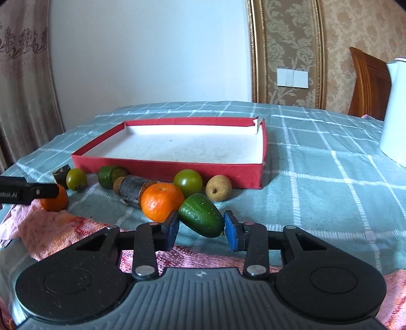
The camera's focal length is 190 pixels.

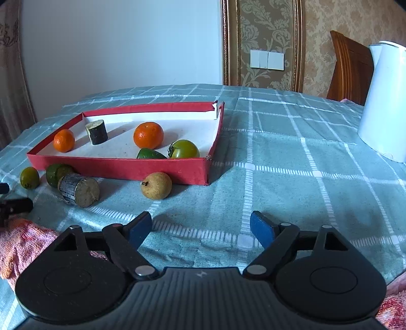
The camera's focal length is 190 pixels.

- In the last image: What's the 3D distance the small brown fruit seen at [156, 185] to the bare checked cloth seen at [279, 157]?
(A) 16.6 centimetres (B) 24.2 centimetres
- (A)
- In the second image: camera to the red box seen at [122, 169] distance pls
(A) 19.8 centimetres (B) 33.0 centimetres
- (A)
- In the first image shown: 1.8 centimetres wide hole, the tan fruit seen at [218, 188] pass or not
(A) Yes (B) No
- (B)
